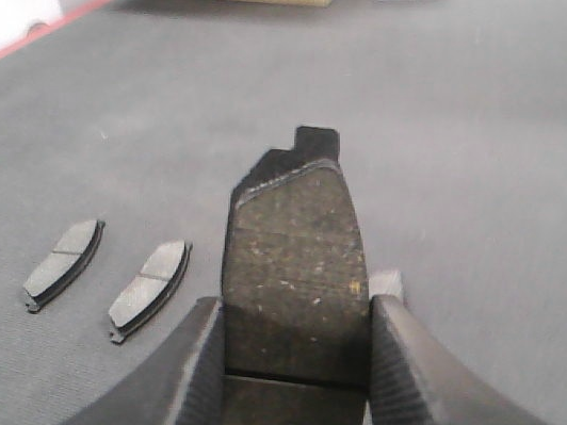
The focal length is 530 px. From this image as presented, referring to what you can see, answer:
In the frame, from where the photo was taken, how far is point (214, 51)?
0.883 meters

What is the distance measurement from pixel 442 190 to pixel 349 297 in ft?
1.461

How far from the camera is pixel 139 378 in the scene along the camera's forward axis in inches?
3.28

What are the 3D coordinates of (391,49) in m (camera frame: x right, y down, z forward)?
(0.170, -0.258, 0.822)

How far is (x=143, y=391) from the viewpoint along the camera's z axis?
79 millimetres

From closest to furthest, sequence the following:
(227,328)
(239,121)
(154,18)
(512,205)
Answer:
(227,328) < (512,205) < (239,121) < (154,18)

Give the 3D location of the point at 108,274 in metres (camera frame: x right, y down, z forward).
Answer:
(-0.162, 0.057, 0.491)

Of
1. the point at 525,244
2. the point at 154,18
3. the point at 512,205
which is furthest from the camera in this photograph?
the point at 154,18

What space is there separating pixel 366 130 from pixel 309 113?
8.6 cm

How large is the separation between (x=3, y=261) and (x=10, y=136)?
10.23 inches

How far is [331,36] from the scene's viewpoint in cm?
88.9

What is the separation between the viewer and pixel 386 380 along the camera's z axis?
0.102 meters

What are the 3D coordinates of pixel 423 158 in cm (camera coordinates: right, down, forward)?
(15.6, -6.1, 58.3)

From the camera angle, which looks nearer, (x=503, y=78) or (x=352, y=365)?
(x=352, y=365)

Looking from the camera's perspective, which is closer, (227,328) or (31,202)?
(227,328)

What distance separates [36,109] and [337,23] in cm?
51.6

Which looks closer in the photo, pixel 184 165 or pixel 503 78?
pixel 184 165

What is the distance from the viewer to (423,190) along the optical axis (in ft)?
1.765

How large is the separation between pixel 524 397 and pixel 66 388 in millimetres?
329

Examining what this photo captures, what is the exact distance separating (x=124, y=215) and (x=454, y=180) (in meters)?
0.348

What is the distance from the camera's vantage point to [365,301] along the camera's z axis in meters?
0.118

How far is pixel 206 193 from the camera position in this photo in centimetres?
57.0

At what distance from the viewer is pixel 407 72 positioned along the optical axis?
753mm
